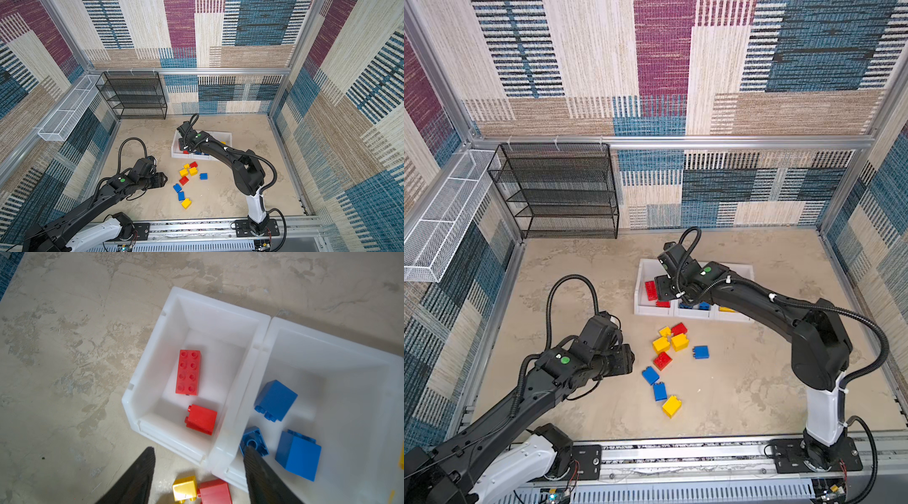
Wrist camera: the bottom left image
Which is nearer the fingertip pads, the red container @ (148, 374) or the long red brick @ (187, 372)? Reply in plain English. When the red container @ (148, 374) and the long red brick @ (187, 372) are compared by distance to the fingertips, the closer is the red container.
How far off is the square red brick @ (201, 419) from whoever took this picture? Reply in plain English. The distance from the camera to the square red brick @ (201, 419) is 7.9 inches.
How far sideways must you move the gripper to be aligned with the square red brick @ (201, 419)? Reply in plain English. Seen from the wrist camera, the square red brick @ (201, 419) is offset from the fingertips by 0.2 inches right.
